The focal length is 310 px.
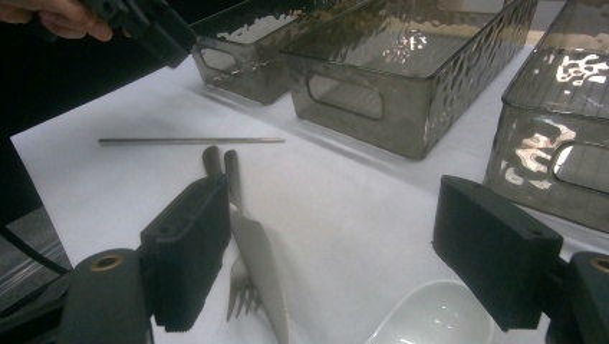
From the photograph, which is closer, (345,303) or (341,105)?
(345,303)

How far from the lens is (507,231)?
0.071m

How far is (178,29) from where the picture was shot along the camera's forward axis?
0.364m

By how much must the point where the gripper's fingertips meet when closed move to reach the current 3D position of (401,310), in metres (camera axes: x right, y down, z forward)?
(0.047, 0.073, 0.066)

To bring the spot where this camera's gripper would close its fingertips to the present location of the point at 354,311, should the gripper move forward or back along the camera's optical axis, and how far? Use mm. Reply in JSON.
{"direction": "forward", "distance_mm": 71}

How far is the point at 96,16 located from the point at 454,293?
1.271 feet

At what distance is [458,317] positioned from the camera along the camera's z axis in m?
0.171

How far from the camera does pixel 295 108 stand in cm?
34.1

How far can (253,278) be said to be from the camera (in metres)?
0.189

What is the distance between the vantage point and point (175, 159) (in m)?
0.331

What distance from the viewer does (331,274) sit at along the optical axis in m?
0.203

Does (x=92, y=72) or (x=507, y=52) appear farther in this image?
(x=92, y=72)

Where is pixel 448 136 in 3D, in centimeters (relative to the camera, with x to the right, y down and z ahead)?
(13.1, -3.2, 28.1)

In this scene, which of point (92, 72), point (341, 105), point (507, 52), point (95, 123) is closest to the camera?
point (341, 105)

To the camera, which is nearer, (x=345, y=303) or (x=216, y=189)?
(x=216, y=189)

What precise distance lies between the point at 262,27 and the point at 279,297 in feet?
1.489

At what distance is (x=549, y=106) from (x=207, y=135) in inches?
13.55

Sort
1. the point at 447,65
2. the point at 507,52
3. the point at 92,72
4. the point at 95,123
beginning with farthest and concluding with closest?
the point at 92,72, the point at 95,123, the point at 507,52, the point at 447,65

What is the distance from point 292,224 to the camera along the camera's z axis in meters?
0.240

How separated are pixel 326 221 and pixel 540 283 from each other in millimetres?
172

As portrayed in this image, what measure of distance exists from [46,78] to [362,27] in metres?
0.963

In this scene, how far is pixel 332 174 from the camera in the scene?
273 millimetres

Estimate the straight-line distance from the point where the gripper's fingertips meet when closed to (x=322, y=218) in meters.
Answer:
0.130

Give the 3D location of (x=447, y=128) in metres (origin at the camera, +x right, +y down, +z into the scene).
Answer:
(0.128, -0.039, 0.279)

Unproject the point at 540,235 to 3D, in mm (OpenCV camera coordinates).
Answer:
(51, 14, 67)

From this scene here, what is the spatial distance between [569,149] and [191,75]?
18.72 inches

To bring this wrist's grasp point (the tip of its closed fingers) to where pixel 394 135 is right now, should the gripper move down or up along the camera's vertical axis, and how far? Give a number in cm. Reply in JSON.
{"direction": "up", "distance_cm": 3.7}
